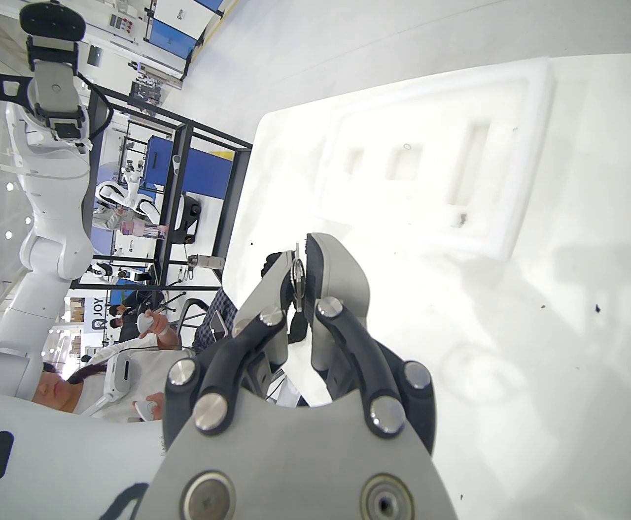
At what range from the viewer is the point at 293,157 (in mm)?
568

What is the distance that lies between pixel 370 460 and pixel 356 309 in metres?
0.05

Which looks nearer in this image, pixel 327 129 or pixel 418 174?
pixel 418 174

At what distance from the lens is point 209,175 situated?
7.101 feet

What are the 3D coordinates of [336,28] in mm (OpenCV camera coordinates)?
(170, -1371, 1364)

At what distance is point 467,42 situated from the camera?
0.81 m

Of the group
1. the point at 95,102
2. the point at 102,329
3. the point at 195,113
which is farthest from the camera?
the point at 102,329

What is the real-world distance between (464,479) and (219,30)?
5263 mm

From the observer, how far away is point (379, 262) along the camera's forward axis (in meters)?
0.37

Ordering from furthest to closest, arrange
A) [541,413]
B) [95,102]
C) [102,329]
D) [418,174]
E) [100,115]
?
[102,329], [100,115], [95,102], [418,174], [541,413]

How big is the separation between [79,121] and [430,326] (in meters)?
0.50

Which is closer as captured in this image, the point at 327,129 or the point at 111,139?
the point at 327,129

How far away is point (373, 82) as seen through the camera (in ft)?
3.67

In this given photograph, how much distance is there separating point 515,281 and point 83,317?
5.85 meters

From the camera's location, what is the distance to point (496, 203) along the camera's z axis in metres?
0.23

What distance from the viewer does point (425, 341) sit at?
306 mm

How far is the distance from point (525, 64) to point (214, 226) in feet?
8.83

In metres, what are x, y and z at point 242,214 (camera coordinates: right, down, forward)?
(-0.212, -0.115, 0.747)

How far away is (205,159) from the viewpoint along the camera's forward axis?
82.43 inches

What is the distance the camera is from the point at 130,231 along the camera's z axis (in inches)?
45.50

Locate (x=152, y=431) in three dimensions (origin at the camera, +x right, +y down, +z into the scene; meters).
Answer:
(-0.289, 0.332, 0.410)

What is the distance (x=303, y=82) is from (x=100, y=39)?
5.20 meters

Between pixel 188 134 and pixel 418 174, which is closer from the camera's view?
pixel 418 174
